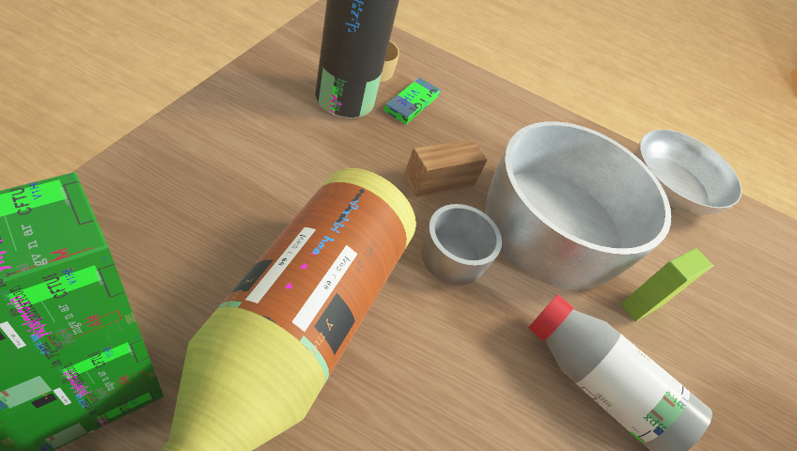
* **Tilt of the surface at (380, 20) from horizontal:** 90 degrees
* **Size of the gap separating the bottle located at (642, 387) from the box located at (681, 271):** 5 cm
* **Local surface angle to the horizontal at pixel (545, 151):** 85 degrees
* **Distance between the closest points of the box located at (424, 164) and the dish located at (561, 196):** 1 cm
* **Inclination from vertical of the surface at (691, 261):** 90 degrees
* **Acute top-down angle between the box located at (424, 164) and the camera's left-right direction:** 25 degrees
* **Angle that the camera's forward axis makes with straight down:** 40 degrees
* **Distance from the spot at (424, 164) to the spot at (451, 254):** 8 cm
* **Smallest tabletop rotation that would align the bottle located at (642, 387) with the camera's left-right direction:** 43 degrees
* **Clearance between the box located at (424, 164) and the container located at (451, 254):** 3 cm
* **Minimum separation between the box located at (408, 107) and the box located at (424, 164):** 6 cm
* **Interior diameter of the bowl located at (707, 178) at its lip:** 10 cm
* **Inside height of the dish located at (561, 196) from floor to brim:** 5 cm
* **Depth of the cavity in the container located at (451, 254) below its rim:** 3 cm
